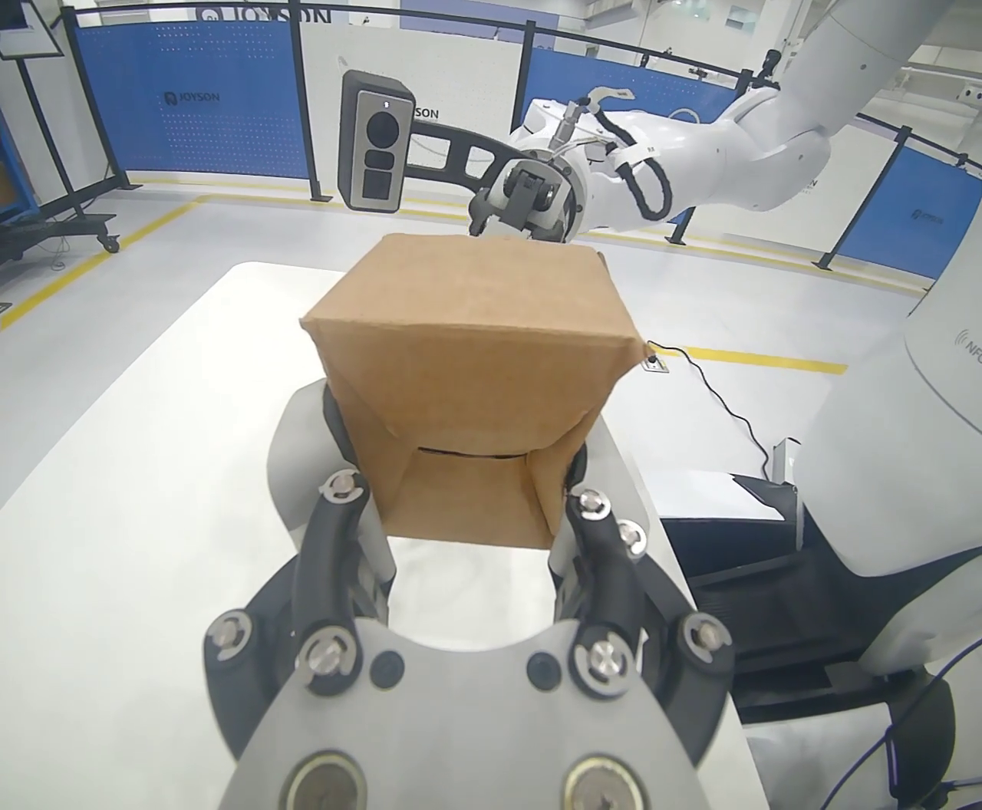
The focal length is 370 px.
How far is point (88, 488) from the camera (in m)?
0.300
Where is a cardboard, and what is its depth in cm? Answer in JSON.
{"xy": [472, 361], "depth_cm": 8.2}
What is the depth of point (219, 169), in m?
2.645
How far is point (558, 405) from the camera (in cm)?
9.1
